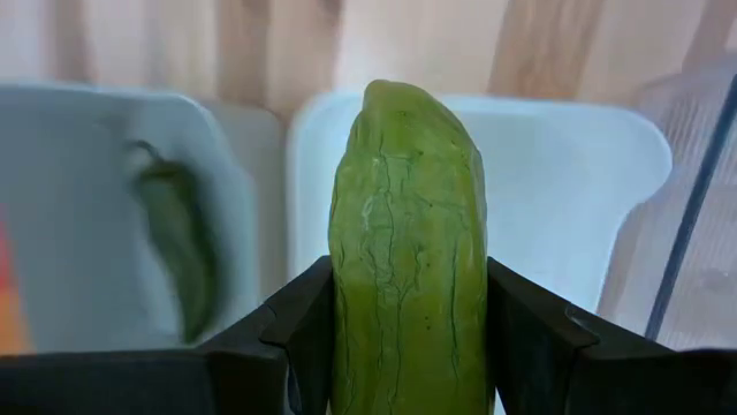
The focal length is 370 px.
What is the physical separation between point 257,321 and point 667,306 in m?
0.247

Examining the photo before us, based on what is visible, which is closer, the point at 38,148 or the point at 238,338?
the point at 238,338

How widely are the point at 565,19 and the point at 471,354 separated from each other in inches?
7.29

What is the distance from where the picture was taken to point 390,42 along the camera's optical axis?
8.25 inches

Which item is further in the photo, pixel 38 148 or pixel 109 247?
pixel 109 247

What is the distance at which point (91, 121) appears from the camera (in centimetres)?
23.7

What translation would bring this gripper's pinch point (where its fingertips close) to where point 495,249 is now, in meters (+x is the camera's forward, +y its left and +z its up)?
(0.118, -0.065, -0.004)

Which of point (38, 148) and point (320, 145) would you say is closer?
point (320, 145)

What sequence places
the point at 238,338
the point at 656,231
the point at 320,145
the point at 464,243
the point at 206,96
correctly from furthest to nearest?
the point at 206,96 → the point at 656,231 → the point at 320,145 → the point at 464,243 → the point at 238,338

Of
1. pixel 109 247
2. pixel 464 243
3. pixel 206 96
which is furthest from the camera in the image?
pixel 109 247

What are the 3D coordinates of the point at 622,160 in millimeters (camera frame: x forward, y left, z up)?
(199, -135, 27)

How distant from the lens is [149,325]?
0.284 m

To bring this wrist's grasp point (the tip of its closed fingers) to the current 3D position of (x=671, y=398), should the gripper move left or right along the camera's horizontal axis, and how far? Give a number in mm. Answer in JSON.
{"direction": "right", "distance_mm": 24}

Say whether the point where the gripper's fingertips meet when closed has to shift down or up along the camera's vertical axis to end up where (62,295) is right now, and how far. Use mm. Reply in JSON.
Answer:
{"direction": "down", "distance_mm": 34}

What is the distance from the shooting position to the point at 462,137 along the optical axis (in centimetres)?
9.1

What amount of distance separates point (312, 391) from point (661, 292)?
0.752 ft

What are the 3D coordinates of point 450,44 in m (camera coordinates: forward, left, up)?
(0.204, -0.043, 0.091)

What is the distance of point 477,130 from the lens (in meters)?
0.210

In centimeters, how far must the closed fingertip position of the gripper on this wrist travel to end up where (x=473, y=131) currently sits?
12.9

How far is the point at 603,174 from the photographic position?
0.203 m

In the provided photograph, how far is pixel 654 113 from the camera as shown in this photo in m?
0.192

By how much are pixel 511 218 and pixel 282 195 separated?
14.5cm

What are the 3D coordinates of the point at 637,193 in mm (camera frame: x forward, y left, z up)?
(202, -145, 10)

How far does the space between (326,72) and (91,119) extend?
6.11 inches

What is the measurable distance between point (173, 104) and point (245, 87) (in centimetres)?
5.4

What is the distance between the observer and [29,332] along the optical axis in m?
0.217

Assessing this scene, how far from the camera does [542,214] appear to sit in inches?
8.52
